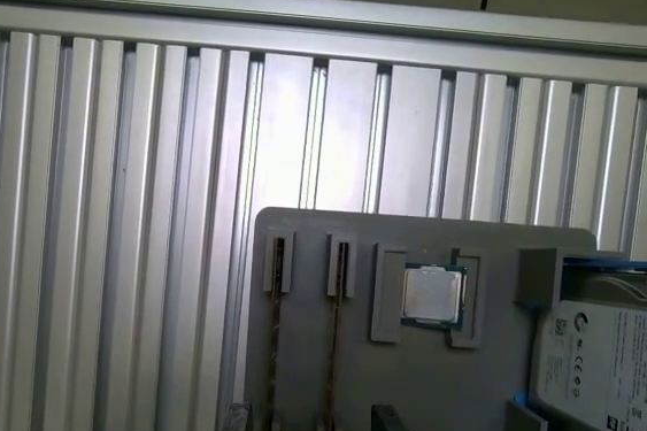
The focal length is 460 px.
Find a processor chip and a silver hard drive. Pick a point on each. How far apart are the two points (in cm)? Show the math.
Processor chip: pixel (430, 293), depth ≈ 26.3 cm
Silver hard drive: pixel (600, 363), depth ≈ 21.2 cm
Difference in the image plane ≈ 7.1 cm
Depth difference = 26.3 − 21.2 = 5.1 cm
Total distance = √(difference in the image plane² + depth difference²) = √(7.1² + 5.1²) = 8.7 cm
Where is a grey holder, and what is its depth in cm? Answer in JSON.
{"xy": [429, 392], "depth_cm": 27.4}
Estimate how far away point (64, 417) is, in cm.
28.6
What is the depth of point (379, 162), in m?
0.28
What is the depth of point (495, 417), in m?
0.27
